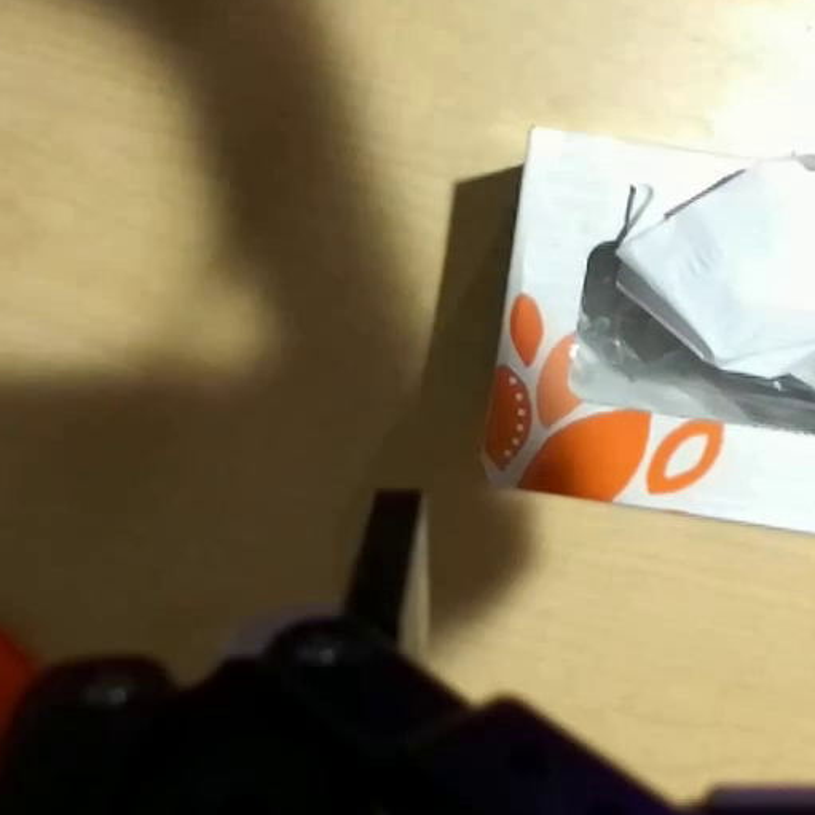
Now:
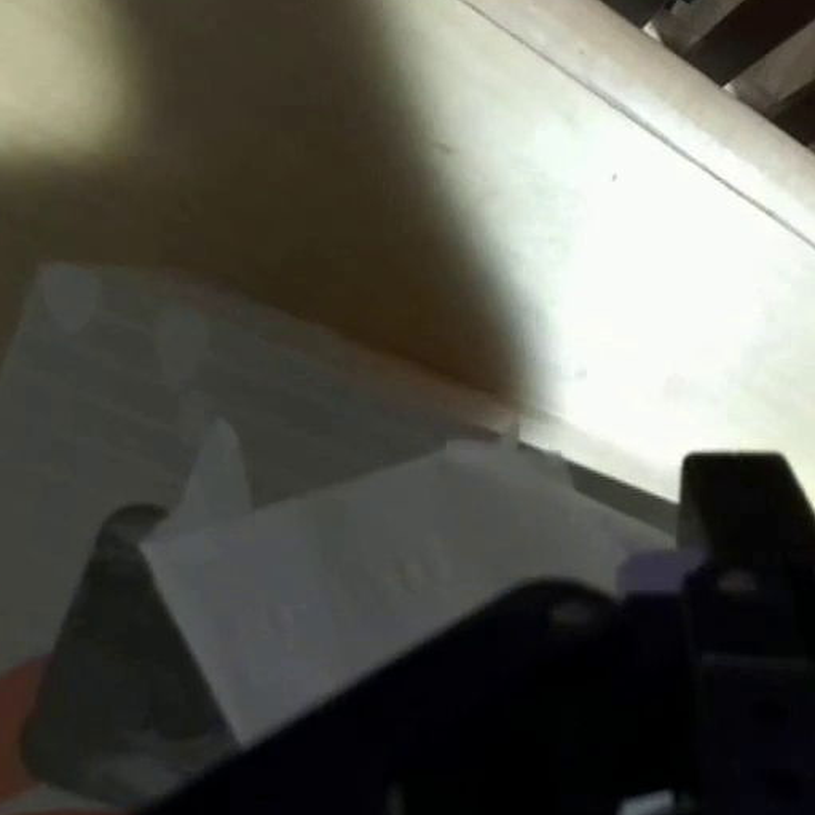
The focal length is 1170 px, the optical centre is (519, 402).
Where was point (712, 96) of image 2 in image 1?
out of view
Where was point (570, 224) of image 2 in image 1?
[785, 66]
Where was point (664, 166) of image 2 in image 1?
out of view
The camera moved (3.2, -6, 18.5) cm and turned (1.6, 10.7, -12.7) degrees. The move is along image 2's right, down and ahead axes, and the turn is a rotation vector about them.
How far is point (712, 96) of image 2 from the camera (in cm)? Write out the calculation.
Same point in image 1: out of view, so can't triangulate
Depth by eye ≈ 33.3 cm
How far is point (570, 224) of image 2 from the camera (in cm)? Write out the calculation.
Same point in image 1: (785, 66)
Lens distortion: small
Without the rotation = (785, 66) rotated by (-1.6, -10.7, 12.7) degrees = (624, 151)
Shift in y = 151 - 224 = -73 px
Pixels from centre = 151 - 402 = -251 px
Depth = (focal length × move down - pixels from centre × move ahead) / shift = (1170 × (-6) - (-251) × 18.5) / (-73) = (-7020 - (-4643.5)) / (-73) = -2376.5 / (-73) = 32.6 cm
